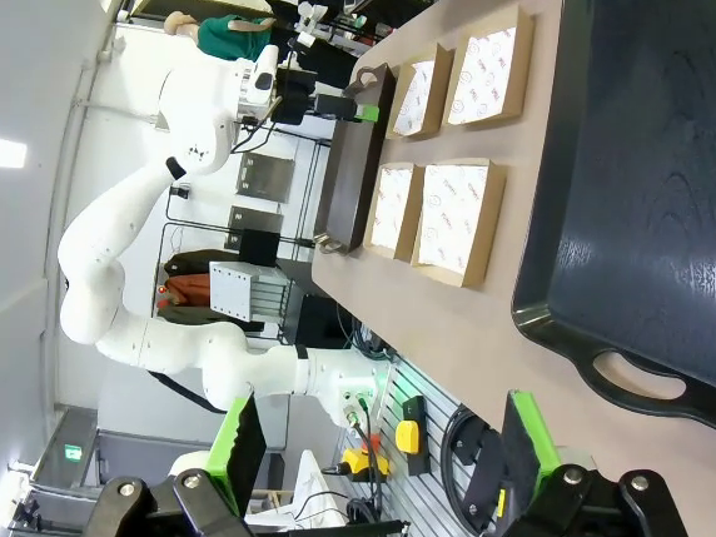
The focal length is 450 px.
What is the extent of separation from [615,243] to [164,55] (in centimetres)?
446.7

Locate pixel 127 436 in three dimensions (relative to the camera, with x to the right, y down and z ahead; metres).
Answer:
(-2.300, 1.641, 3.893)

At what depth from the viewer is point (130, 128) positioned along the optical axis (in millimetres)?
3743

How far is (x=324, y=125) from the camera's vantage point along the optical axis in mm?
4399

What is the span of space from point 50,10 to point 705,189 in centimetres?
353.9

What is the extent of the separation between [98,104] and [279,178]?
1954 mm

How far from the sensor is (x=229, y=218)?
4.280 meters

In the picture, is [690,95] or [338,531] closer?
[690,95]

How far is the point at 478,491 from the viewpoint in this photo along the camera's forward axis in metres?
0.615

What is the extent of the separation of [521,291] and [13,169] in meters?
3.301

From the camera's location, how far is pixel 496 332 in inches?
18.00

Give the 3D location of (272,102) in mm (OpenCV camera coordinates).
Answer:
(-131, -253, 652)

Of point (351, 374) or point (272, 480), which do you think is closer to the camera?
point (351, 374)

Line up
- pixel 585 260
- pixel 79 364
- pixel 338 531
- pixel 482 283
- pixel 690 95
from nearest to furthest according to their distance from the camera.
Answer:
1. pixel 690 95
2. pixel 585 260
3. pixel 482 283
4. pixel 338 531
5. pixel 79 364

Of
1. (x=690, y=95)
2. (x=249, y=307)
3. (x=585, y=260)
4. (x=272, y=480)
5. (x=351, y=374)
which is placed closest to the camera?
(x=690, y=95)

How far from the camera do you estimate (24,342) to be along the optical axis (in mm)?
2971

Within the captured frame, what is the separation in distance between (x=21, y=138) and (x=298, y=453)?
3.601m

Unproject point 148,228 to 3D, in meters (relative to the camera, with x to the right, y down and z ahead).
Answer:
(-1.996, -0.388, 4.011)

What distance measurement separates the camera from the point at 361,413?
97.8 cm

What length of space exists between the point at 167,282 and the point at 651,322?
14.193ft

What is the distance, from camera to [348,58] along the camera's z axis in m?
2.802

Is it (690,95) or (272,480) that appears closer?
(690,95)

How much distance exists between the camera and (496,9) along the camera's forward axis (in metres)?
0.531
